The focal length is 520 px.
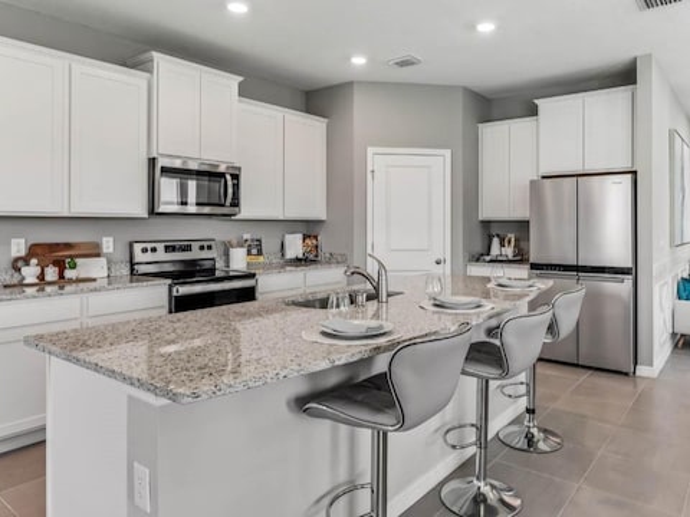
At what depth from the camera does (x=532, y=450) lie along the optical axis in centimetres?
287

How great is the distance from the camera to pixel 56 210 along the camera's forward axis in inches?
133

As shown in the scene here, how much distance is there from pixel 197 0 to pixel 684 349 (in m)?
5.31

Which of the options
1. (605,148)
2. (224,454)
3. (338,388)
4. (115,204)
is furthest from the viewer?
(605,148)

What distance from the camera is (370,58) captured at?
438cm

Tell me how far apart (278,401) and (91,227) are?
2709 millimetres

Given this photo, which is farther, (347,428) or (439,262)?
(439,262)

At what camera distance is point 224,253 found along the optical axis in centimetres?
476

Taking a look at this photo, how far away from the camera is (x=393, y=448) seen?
2258 millimetres

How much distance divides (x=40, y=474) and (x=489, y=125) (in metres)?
4.72

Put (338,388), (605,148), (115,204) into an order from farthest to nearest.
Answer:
(605,148)
(115,204)
(338,388)

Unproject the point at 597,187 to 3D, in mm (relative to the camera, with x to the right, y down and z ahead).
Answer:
(2182, -615, 4351)

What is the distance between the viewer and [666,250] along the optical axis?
4.79 metres

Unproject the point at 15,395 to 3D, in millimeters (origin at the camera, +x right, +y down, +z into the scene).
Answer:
(-1833, 766, 3027)

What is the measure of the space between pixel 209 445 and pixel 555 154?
14.1 feet

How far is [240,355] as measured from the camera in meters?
1.55

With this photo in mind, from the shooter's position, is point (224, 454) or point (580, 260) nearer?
point (224, 454)

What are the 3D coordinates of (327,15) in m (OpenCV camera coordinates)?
(-0.12, -1.65, 3.53)

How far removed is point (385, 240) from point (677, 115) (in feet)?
11.7

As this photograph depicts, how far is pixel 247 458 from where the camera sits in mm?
1650

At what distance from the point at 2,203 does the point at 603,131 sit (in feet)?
14.9

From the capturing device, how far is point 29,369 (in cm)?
307

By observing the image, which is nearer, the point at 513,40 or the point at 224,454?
the point at 224,454
